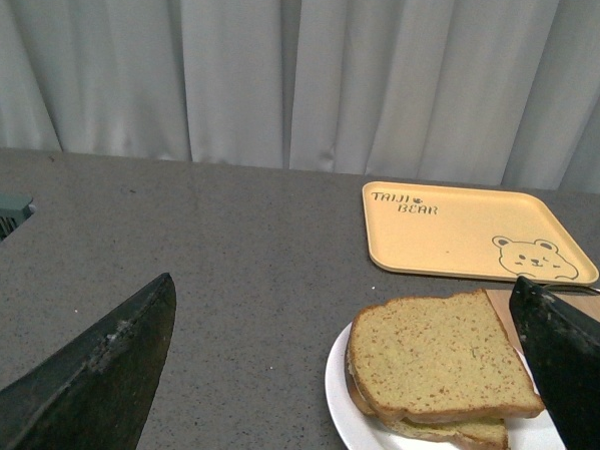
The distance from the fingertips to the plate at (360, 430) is 270 mm.
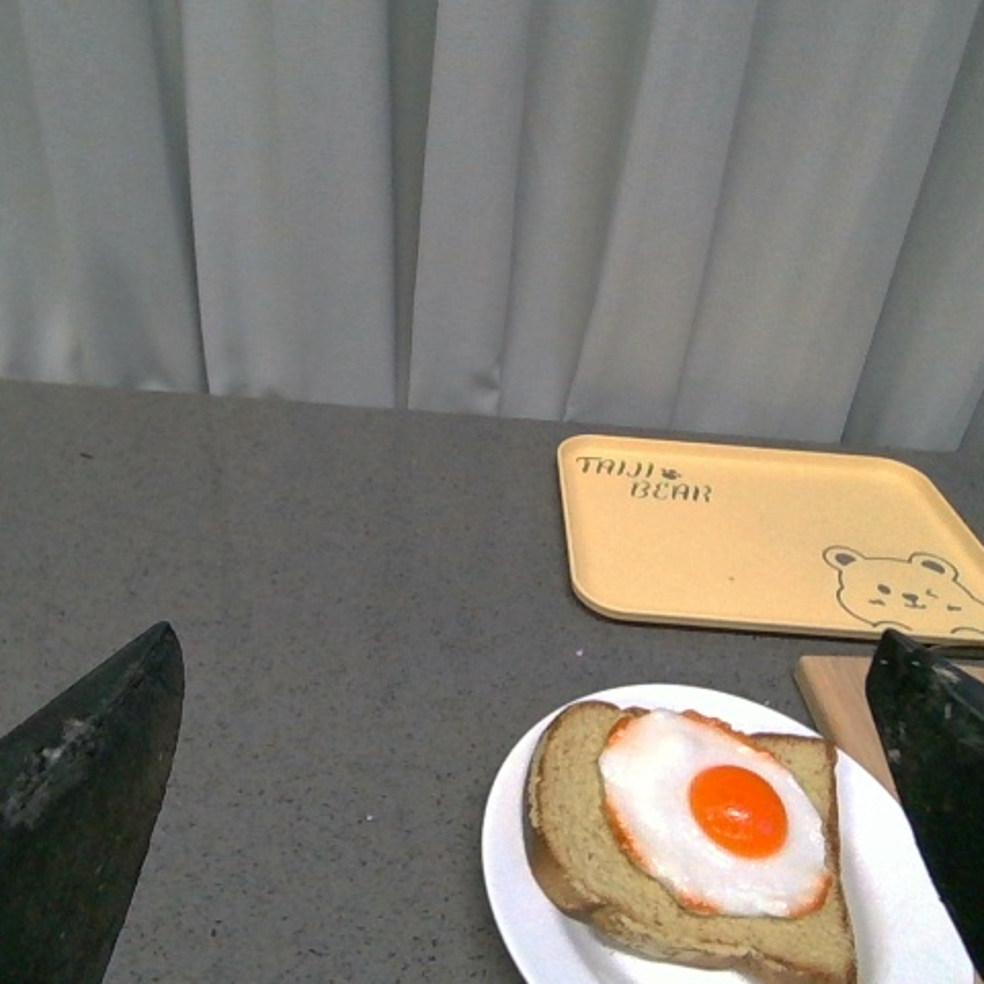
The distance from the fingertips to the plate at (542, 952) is 268 mm.
